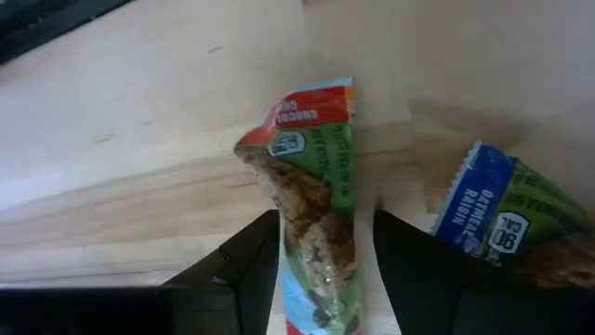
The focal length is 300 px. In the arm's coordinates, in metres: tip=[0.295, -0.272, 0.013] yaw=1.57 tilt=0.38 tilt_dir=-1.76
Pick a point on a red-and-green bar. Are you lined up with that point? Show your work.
Red-and-green bar: pixel (316, 196)
Going straight down, the gripper lands at: (328, 223)
Offset right in the image ≈ 0.000 m
Offset up in the image ≈ 0.015 m
Image right, in the arm's axes = (cos(yaw), sin(yaw)) = (cos(1.57), sin(1.57)) = (0.001, 1.000)
Image up, in the arm's axes = (-sin(yaw), cos(yaw)) = (-1.000, 0.001)
Move = offset right × image right + offset up × image up = 0.000 × (0.001, 1.000) + 0.015 × (-1.000, 0.001) = (-0.015, 0.000) m
New position = tip + move = (0.295, -0.272) + (-0.015, 0.000) = (0.280, -0.272) m
Length of the move = √((-0.015)² + 0.000²) = 0.015 m
Lined up (within 0.02 m)? 0.015 < 0.02, so yes
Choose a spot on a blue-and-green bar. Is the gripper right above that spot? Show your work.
Blue-and-green bar: pixel (502, 219)
Going straight down, the gripper lands at: (328, 223)
Offset right in the image ≈ 0.052 m
Offset up in the image ≈ 0.014 m
Image right, in the arm's axes = (cos(yaw), sin(yaw)) = (cos(1.57), sin(1.57)) = (0.001, 1.000)
Image up, in the arm's axes = (-sin(yaw), cos(yaw)) = (-1.000, 0.001)
Move = offset right × image right + offset up × image up = 0.052 × (0.001, 1.000) + 0.014 × (-1.000, 0.001) = (-0.014, 0.052) m
New position = tip + move = (0.295, -0.272) + (-0.014, 0.052) = (0.281, -0.220) m
Length of the move = √((-0.014)² + 0.052²) = 0.054 m
Lined up (within 0.02 m)? 0.054 ≥ 0.02, so no
